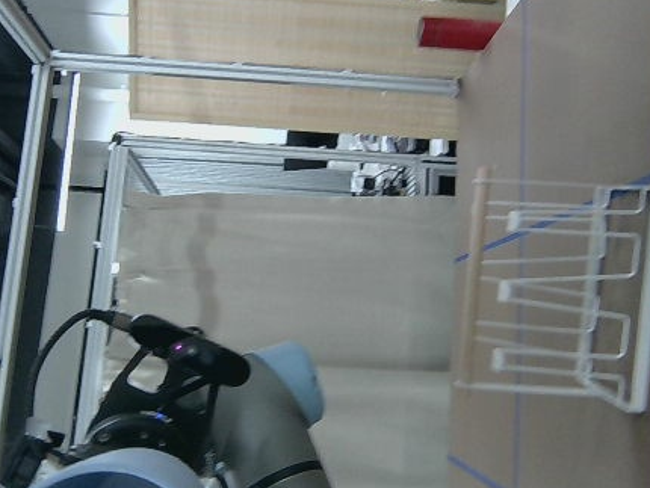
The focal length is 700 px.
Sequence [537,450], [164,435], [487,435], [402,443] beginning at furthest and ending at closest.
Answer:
[402,443]
[487,435]
[537,450]
[164,435]

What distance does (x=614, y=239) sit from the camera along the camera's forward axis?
81.8 cm

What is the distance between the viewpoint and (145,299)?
202.2 cm

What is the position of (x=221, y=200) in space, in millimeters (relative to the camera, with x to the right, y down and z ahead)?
(-313, -133, 2096)

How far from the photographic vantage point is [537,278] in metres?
1.017

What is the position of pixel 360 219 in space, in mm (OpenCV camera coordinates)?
(106, -73, 2089)

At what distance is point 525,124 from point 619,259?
0.396m

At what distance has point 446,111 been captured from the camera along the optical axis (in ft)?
6.750

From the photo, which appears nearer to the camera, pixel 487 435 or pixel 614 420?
pixel 614 420

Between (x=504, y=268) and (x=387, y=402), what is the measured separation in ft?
2.747

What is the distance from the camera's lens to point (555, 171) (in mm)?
1007

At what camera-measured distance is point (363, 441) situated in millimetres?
1912

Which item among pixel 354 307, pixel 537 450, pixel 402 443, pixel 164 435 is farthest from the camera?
pixel 354 307

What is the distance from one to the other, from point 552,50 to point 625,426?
55.7 centimetres

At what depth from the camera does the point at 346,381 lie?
6.424 feet

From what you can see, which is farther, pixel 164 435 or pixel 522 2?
pixel 522 2

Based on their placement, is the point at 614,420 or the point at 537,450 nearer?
the point at 614,420

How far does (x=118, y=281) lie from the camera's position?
2.031 meters

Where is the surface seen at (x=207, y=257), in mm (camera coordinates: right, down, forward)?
(-347, 40, 2055)

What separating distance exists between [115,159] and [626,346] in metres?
1.666

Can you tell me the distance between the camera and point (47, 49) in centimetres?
146.6

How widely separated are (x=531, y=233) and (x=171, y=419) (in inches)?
29.05

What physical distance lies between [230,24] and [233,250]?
2.134 ft
